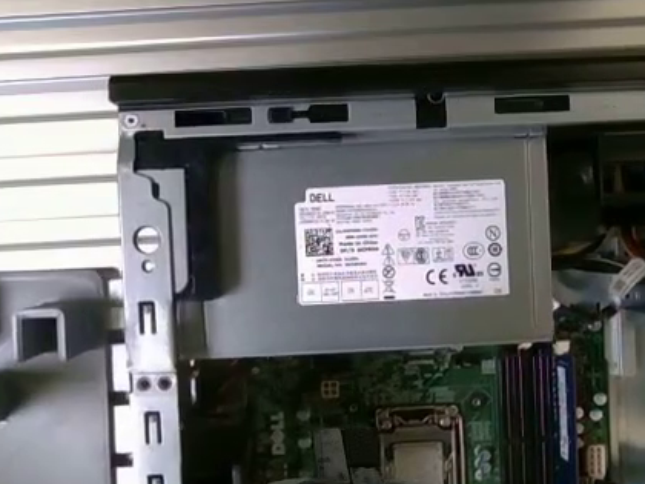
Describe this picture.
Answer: An open desktop computer is seen from above, with a labelled power supply unit, a circuit board below it and memory slots to the right.
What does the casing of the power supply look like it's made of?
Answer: It looks like it's made of grey metal.
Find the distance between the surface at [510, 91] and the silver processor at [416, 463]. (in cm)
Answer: 23.5 cm
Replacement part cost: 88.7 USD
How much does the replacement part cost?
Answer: The replacement part costs 88.7 USD.
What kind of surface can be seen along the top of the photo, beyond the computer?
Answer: It is a pale, ridged surface with long parallel grooves that looks like metal.
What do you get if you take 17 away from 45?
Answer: Taking 17 away from 45 leaves 28.
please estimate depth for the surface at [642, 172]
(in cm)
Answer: I'd estimate 24.1 cm.
